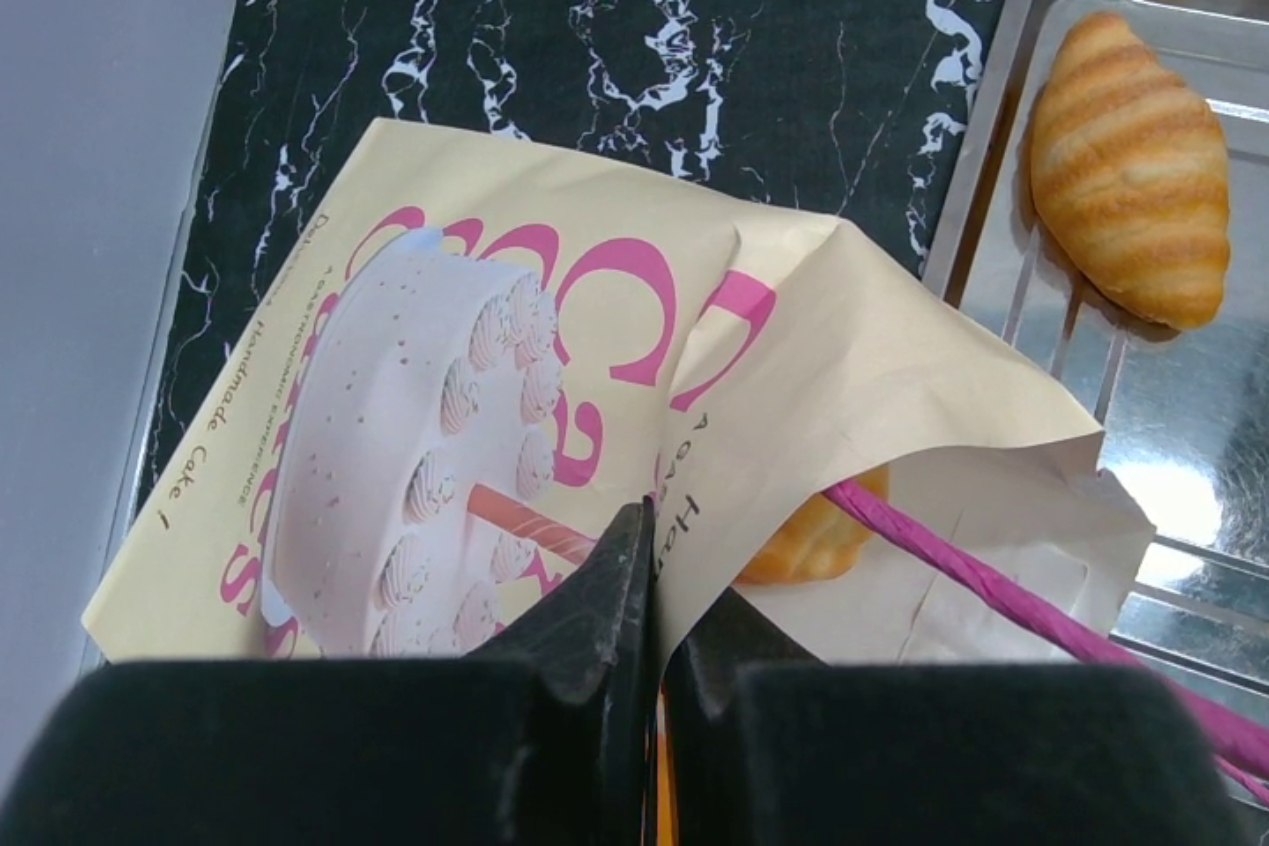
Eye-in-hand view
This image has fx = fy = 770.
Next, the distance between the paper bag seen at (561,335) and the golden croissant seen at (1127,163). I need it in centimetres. About 24.2 centimetres
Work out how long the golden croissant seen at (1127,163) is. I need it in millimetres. About 103 millimetres
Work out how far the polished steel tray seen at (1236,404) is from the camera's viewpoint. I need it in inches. About 12.0 inches
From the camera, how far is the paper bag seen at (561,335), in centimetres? About 17.7 centimetres
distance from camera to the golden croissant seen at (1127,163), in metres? About 0.287 metres
